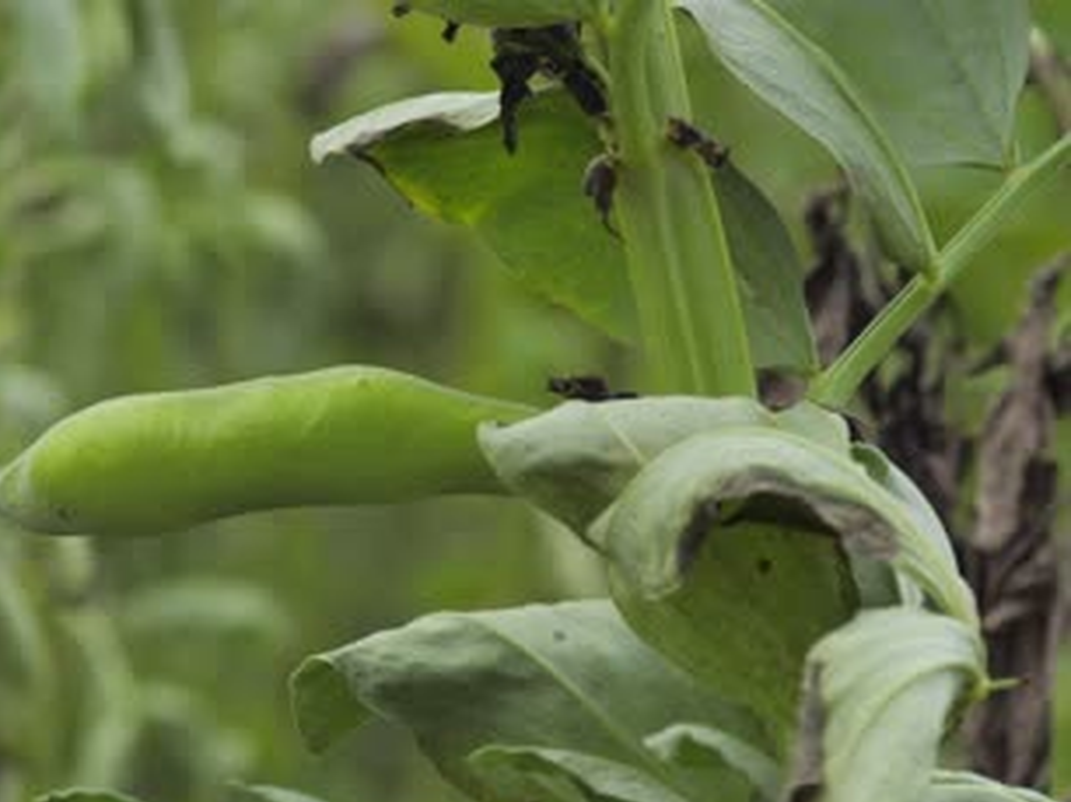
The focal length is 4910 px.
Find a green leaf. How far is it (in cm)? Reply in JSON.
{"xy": [519, 709], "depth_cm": 80.7}
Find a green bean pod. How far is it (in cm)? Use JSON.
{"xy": [250, 453], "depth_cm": 80.9}
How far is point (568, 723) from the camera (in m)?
0.804
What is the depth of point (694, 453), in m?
0.738
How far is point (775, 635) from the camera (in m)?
0.777
